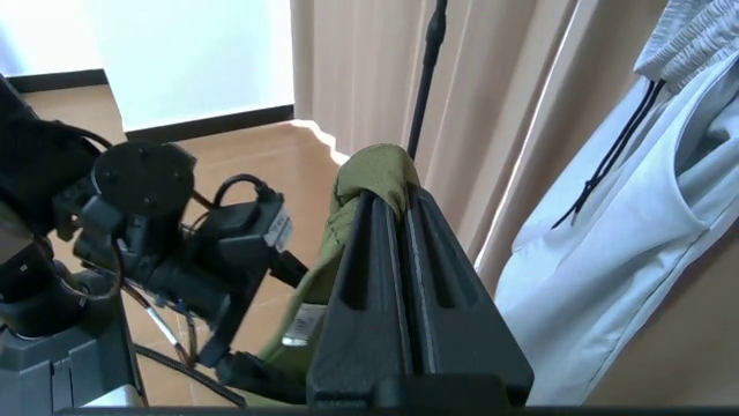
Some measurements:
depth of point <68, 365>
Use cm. 42.6 centimeters.
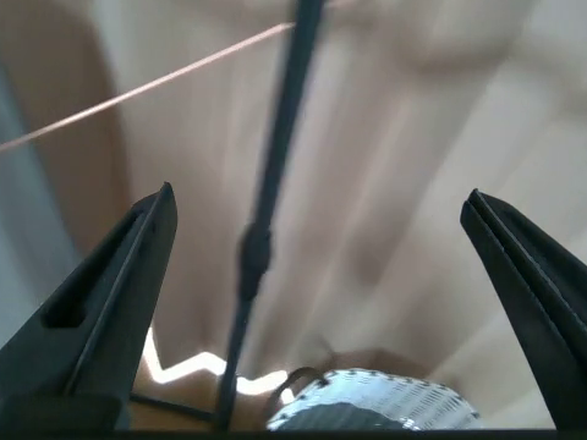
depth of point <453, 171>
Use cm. 41.9 centimeters.
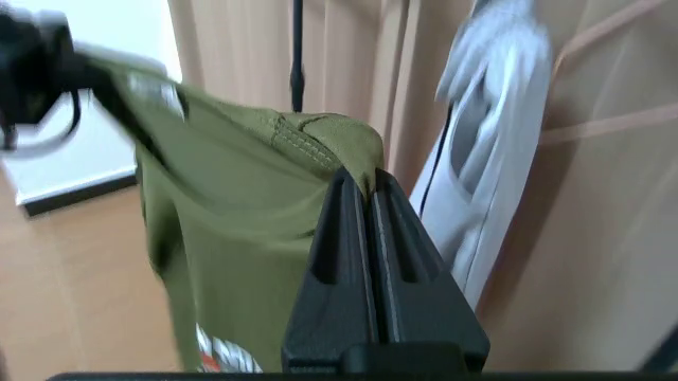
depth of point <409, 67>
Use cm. 68.2 centimeters.
